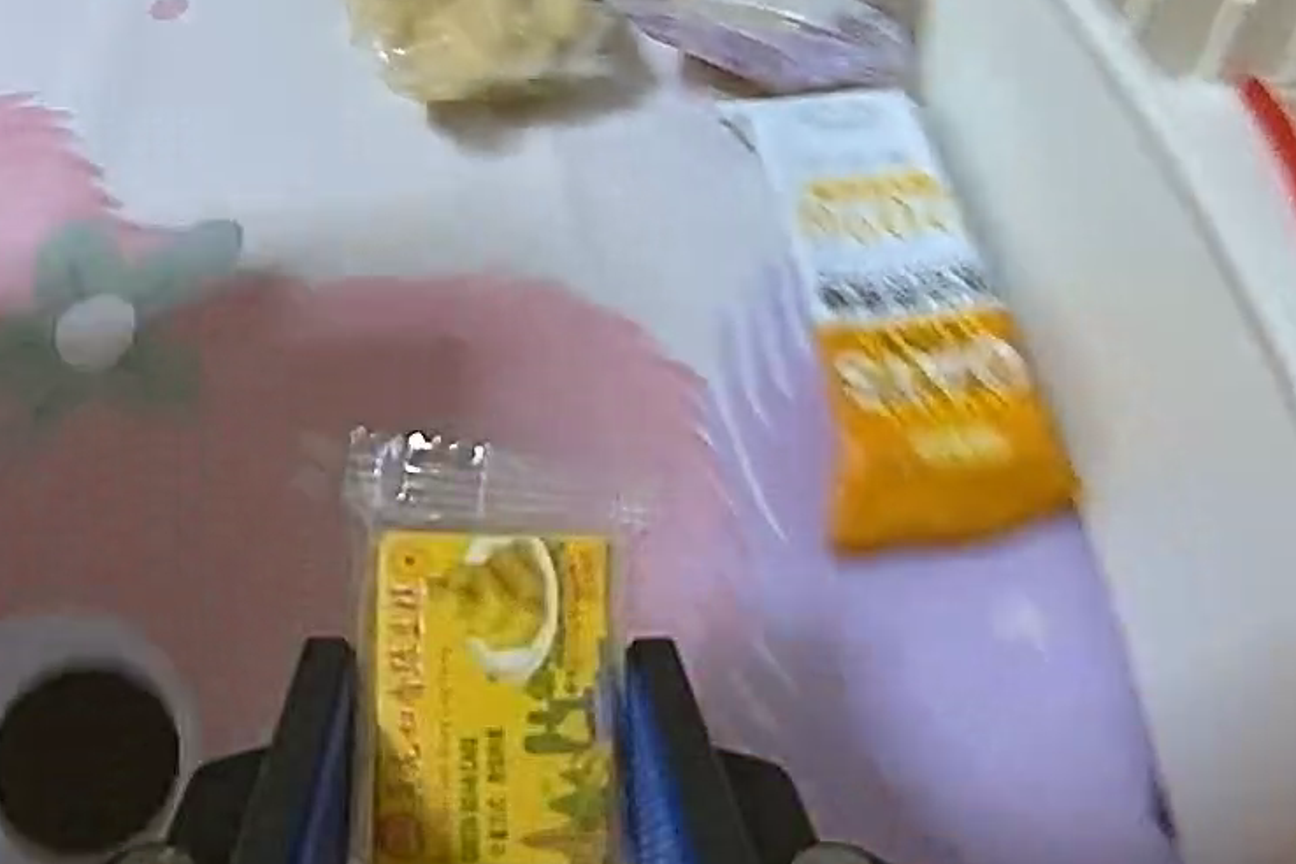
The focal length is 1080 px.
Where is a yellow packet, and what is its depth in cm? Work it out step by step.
Location: (497, 692)
Endpoints: (360, 667), (619, 661)
Apparent size = √((619 − 360)² + (667 − 661)²) = 259 px
Actual size ≈ 2.7 cm
Distance from the camera = focal length × actual size / apparent size = 1080 × 2.7 / 259 = 11.3 cm
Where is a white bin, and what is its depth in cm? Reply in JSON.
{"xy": [1152, 165], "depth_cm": 15.1}
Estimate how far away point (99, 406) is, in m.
0.233
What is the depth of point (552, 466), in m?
0.217
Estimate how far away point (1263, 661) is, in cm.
13.1
